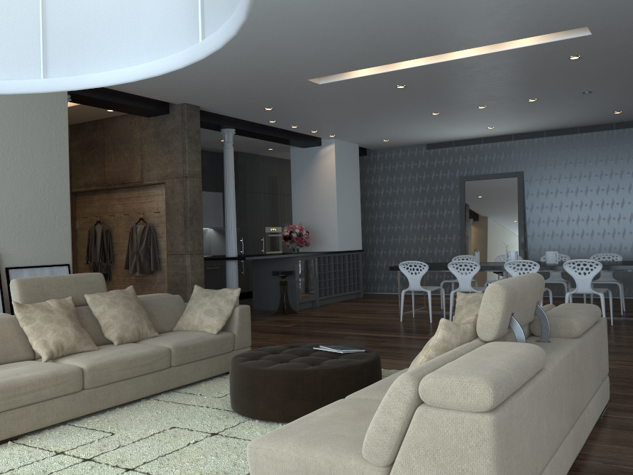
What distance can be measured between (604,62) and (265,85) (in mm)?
3810

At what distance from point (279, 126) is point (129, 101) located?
9.50ft

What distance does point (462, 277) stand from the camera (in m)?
8.15

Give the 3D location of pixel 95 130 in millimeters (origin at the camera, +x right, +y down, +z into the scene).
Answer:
(-3212, -1558, 9148)

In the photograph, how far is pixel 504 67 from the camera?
6.93m

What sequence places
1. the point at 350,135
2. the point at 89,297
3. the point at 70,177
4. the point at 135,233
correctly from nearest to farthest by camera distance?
1. the point at 89,297
2. the point at 135,233
3. the point at 70,177
4. the point at 350,135

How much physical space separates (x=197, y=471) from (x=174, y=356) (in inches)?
70.5

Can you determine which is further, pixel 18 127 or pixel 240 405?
pixel 18 127

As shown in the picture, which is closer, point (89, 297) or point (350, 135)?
point (89, 297)

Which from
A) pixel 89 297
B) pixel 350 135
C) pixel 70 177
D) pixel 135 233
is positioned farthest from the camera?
pixel 350 135

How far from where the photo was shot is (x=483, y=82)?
7551mm

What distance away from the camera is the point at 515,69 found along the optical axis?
704cm

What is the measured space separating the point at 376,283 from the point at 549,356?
33.6 ft

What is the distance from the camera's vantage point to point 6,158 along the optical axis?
20.0 ft

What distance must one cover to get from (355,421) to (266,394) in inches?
54.9

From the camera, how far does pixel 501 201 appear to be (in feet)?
38.2

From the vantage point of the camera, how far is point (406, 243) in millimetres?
12735

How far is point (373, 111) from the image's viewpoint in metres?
9.15

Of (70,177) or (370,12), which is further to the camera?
(70,177)

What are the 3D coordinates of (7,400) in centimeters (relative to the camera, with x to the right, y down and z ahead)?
(-181, 96, 372)

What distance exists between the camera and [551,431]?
262 cm

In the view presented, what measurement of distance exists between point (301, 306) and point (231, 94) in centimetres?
414

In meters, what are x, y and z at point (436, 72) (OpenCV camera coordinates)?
(1.35, -1.86, 7.02)
